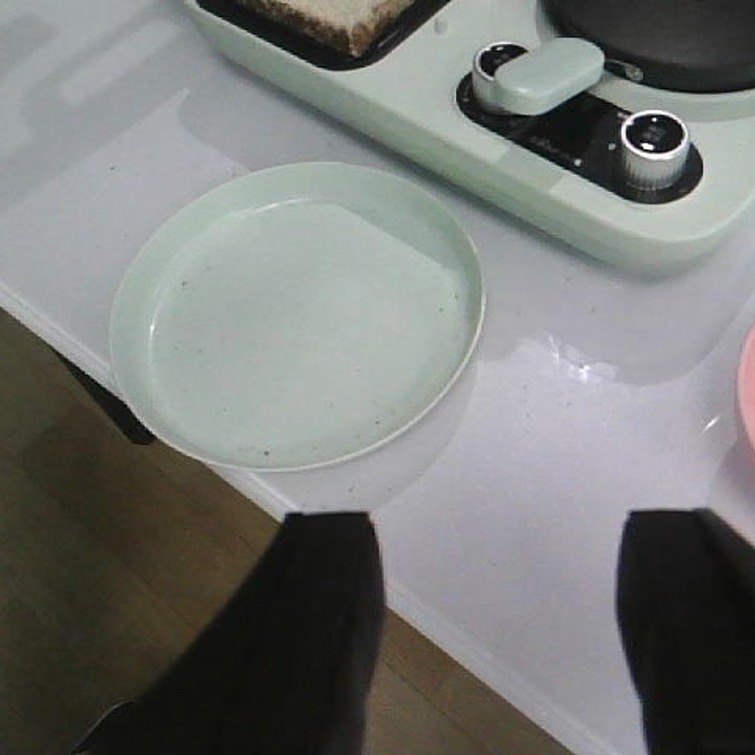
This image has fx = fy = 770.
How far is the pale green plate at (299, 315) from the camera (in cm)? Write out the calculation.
Actual span ≈ 18.4 cm
Edge pixels: (112, 316), (482, 316)
Span in pixels = 482 − 112 = 370 px
Depth = focal length × actual span ÷ span in pixels = 770 × 18.4 ÷ 370 = 38.3 cm
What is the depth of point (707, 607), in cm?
9.2
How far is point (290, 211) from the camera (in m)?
0.440
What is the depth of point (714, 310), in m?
0.404
